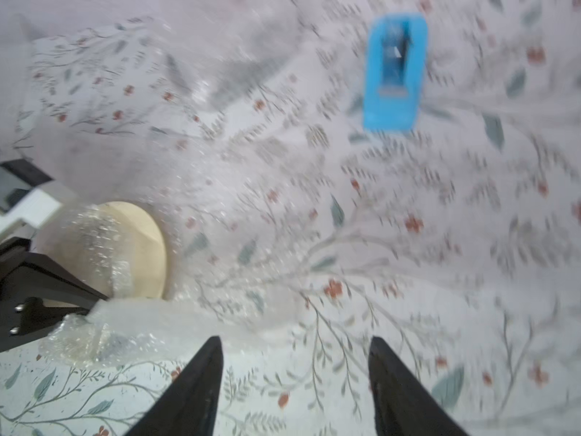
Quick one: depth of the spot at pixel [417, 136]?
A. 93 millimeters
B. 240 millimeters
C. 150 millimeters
B. 240 millimeters
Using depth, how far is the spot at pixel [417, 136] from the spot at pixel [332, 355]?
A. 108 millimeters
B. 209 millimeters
B. 209 millimeters
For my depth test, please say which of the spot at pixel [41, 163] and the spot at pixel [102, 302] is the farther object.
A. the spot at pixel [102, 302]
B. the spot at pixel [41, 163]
B. the spot at pixel [41, 163]
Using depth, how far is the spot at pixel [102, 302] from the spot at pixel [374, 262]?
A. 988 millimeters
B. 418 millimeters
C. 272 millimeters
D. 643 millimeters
C. 272 millimeters
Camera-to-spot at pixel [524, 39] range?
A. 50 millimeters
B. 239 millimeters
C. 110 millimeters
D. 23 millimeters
B. 239 millimeters
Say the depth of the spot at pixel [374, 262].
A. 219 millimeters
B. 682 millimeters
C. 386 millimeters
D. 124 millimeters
A. 219 millimeters
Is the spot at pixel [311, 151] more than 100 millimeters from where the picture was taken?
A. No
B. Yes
B. Yes
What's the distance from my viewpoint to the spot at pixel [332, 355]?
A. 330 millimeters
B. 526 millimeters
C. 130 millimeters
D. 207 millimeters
D. 207 millimeters
